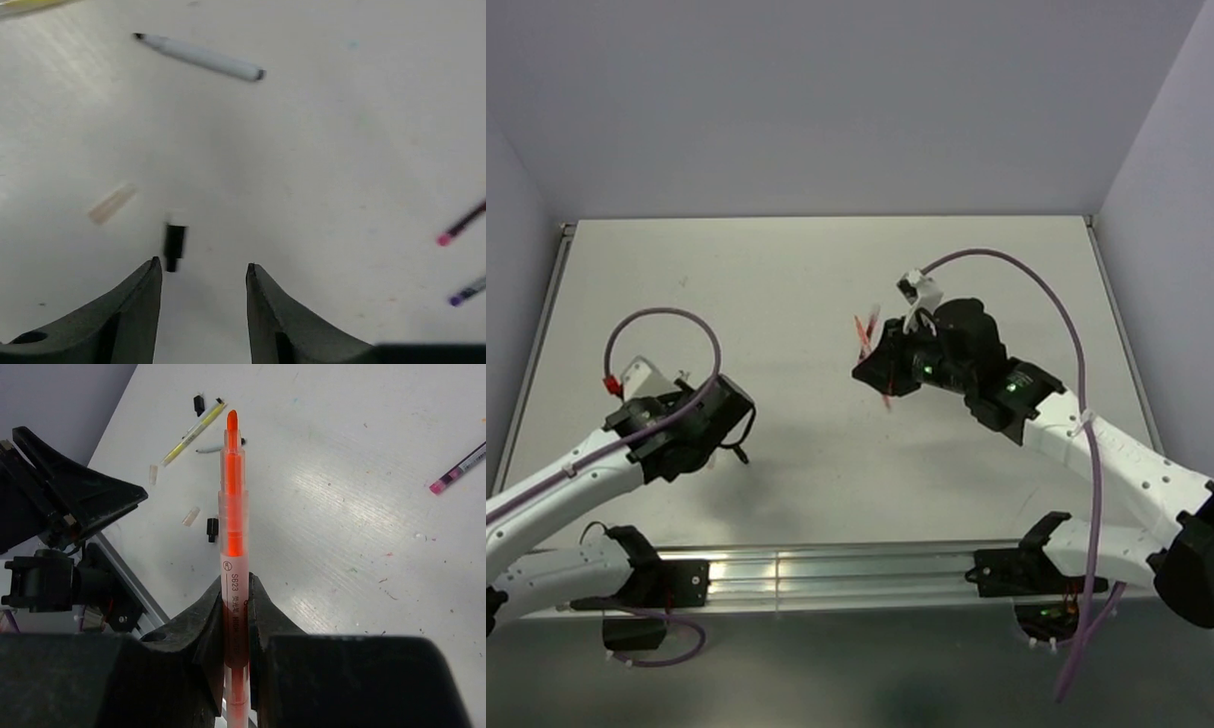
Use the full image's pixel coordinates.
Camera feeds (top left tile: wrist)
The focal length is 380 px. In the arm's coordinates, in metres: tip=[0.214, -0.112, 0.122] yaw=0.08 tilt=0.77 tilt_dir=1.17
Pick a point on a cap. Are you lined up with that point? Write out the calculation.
Cap: at (174, 245)
Going straight down, the gripper lands at: (140, 217)
Error right in the image ≈ 0.021 m
Error up in the image ≈ -0.019 m
Image right, in the arm's axes = (cos(yaw), sin(yaw)) = (cos(0.08), sin(0.08)) = (0.997, 0.080)
Image up, in the arm's axes = (-sin(yaw), cos(yaw)) = (-0.080, 0.997)
Move = error right × image right + error up × image up = 0.021 × (0.997, 0.080) + (-0.019) × (-0.080, 0.997) = (0.022, -0.017) m
Target = tip + move = (0.214, -0.112) + (0.022, -0.017) = (0.236, -0.129) m
Distance to move = √(0.022² + (-0.017)²) = 0.028 m
Lined up (within 0.02 m)? 0.028 ≥ 0.02, so no
